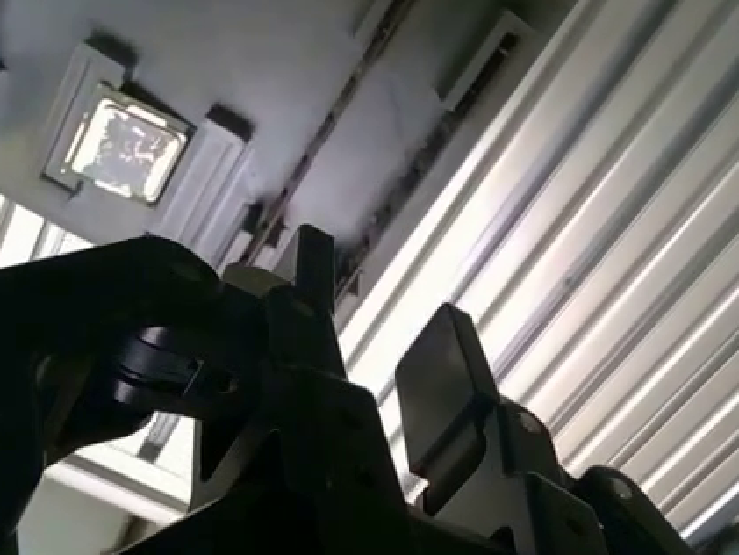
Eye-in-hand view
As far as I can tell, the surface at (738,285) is 29.5 centimetres from the camera.
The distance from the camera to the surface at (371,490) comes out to 7.8 centimetres.
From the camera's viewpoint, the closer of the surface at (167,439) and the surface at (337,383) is the surface at (337,383).
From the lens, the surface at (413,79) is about 25.1 centimetres away.
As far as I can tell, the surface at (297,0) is 24.1 centimetres from the camera.
